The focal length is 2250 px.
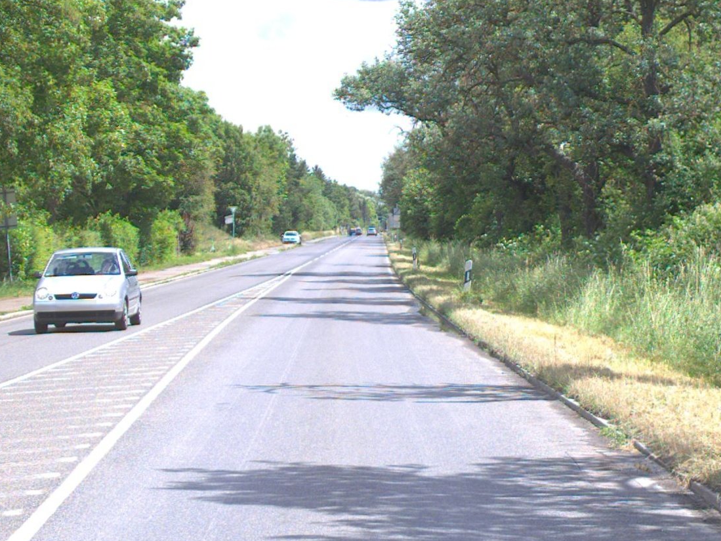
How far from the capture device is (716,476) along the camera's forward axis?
13.9 metres

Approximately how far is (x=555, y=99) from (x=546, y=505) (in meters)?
38.0

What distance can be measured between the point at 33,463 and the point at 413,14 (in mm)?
42383

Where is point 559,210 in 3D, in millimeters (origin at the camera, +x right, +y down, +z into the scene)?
(6730, -2025, 76189)

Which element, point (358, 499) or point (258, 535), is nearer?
point (258, 535)

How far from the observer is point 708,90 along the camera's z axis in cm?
4217

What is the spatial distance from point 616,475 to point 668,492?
3.54 ft

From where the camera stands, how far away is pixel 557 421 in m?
19.4

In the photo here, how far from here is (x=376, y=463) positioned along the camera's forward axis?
15.6 meters

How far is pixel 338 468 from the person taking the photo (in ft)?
50.1

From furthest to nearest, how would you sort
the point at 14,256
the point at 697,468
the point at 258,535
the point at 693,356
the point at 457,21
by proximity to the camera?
the point at 14,256 > the point at 457,21 > the point at 693,356 > the point at 697,468 > the point at 258,535

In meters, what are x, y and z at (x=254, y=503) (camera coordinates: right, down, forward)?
(-0.63, 1.37, 13.31)

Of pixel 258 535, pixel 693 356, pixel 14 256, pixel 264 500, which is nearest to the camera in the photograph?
pixel 258 535

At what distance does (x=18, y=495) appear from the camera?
1357cm

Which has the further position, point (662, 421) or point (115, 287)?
point (115, 287)

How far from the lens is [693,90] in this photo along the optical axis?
42.8 meters

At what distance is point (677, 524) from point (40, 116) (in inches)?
1694

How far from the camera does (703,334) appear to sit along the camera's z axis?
84.1 ft

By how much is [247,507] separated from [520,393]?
10308mm

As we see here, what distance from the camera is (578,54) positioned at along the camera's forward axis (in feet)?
142

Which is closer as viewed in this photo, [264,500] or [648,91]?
[264,500]

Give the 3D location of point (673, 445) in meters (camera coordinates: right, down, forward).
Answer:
(2.25, 1.25, 16.18)

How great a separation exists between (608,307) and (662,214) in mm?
6023
